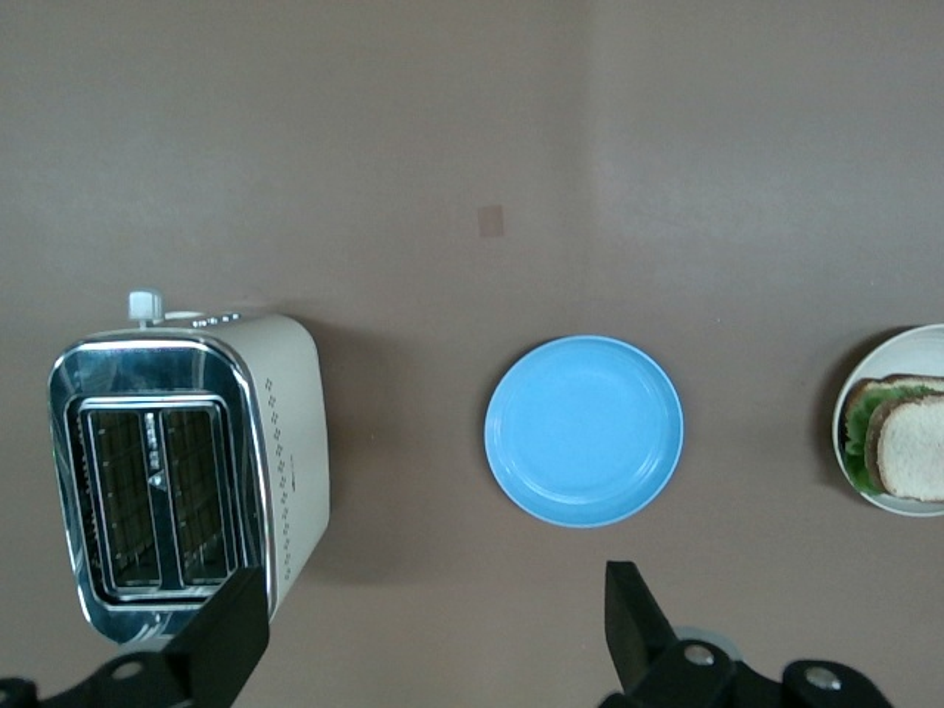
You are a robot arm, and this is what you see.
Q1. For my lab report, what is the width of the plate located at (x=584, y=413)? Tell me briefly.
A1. roughly 19.7 cm

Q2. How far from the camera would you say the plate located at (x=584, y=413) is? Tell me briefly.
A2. Depth: 58.3 cm.

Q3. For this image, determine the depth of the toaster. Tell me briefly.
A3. 42.8 cm, roughly.

